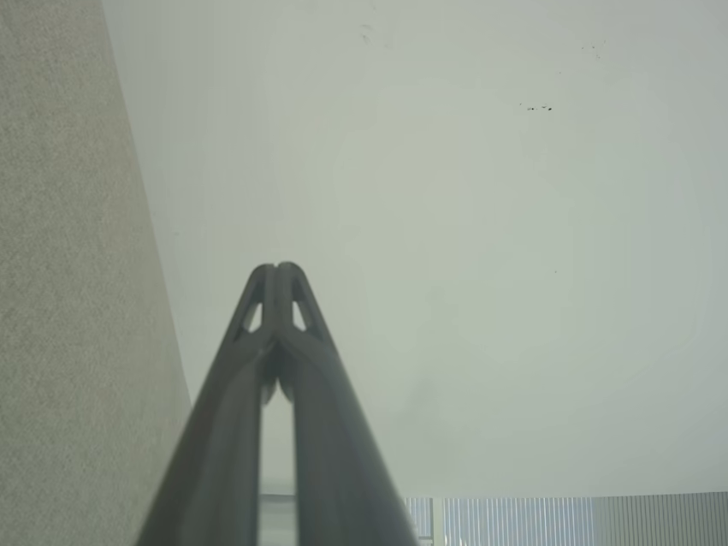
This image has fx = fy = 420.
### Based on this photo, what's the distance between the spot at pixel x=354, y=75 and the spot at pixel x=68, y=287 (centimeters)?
45.2

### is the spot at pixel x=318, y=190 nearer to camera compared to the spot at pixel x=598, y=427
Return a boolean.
true

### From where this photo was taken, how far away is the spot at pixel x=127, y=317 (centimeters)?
32.4

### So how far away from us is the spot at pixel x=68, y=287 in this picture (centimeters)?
23.0

